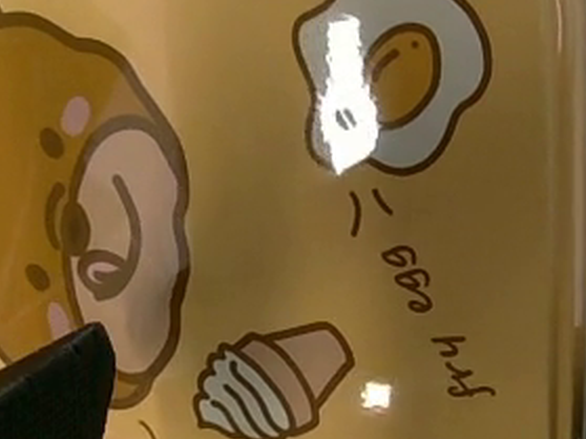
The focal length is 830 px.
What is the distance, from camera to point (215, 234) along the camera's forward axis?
145mm

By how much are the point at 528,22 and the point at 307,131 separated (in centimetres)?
3.8

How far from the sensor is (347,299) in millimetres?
135

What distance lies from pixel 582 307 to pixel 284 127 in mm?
54

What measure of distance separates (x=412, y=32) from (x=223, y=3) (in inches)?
1.25

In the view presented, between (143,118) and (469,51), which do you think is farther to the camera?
(143,118)

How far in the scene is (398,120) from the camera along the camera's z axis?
0.123m

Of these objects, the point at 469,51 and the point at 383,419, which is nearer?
the point at 469,51

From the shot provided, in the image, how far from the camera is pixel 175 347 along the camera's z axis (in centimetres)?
15.7

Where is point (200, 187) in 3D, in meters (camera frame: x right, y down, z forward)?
(-0.016, -0.005, 0.144)

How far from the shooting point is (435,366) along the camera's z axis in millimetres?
130

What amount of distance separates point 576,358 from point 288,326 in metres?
0.049

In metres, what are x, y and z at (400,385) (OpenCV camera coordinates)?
(0.018, 0.027, 0.134)

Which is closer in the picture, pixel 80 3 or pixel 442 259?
pixel 442 259

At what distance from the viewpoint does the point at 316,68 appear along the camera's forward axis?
127 millimetres

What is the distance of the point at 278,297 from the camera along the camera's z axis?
0.467ft

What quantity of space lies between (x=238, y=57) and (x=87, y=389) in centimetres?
6.1

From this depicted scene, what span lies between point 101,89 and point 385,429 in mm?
77

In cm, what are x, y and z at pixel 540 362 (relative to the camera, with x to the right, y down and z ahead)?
(3.8, 2.2, 12.2)

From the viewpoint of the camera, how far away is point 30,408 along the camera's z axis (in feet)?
0.389

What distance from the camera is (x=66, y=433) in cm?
13.1
